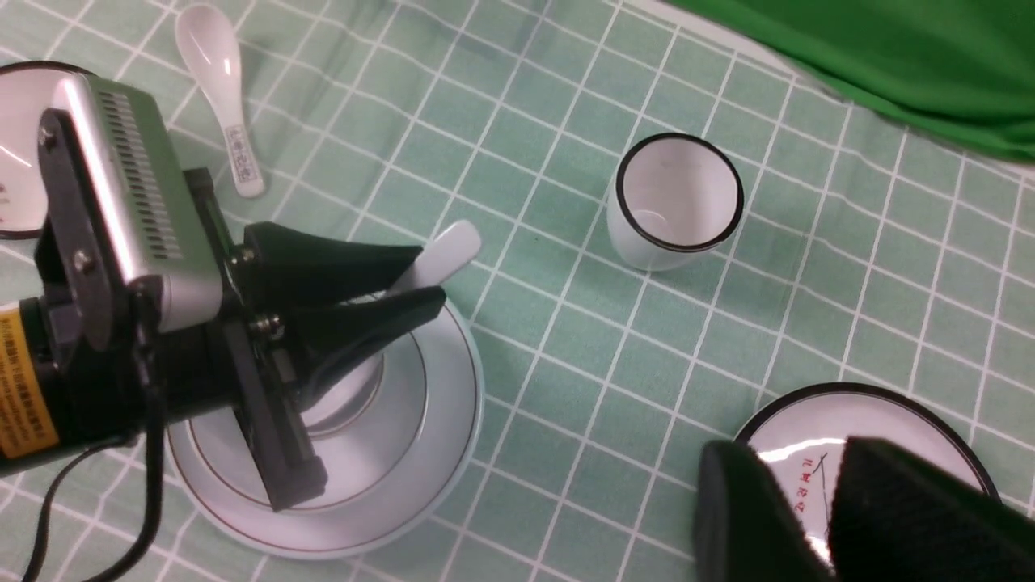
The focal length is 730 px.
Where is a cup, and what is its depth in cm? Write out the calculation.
Pixel: (677, 188)
Edge pixels: (610, 235), (730, 161)
Size in the image = sqrt((730 - 610)^2 + (235 - 161)^2) = 141 px
Physical size: about 8.4 cm
Depth = focal length * physical size / size in the image = 730 * 8.4 / 141 = 43.5 cm
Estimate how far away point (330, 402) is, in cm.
35.3
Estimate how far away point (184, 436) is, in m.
0.41
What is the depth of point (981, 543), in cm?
8.1
